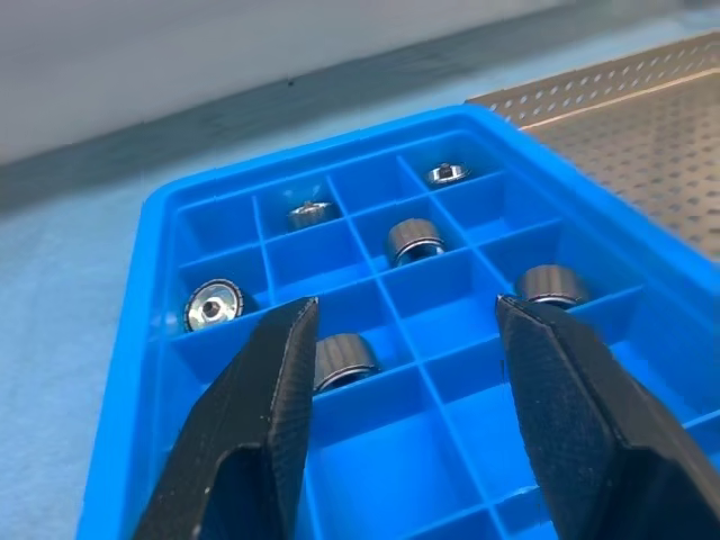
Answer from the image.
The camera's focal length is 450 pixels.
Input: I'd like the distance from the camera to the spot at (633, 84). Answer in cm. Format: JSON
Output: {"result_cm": 41.9}
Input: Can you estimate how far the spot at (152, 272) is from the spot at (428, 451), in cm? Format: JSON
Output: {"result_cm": 15.8}
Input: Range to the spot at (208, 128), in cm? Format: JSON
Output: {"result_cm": 52.8}
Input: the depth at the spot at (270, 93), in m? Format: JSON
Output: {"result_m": 0.581}
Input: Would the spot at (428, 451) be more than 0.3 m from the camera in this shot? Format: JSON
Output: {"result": false}
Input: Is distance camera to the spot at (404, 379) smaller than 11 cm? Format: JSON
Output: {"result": false}
